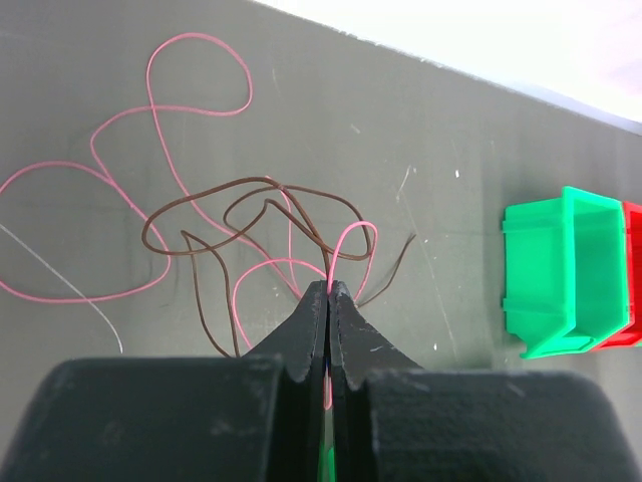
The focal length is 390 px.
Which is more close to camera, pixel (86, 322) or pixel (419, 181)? pixel (86, 322)
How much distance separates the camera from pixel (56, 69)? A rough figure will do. 25 cm
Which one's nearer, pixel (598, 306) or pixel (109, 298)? pixel (109, 298)
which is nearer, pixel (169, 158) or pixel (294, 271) pixel (169, 158)
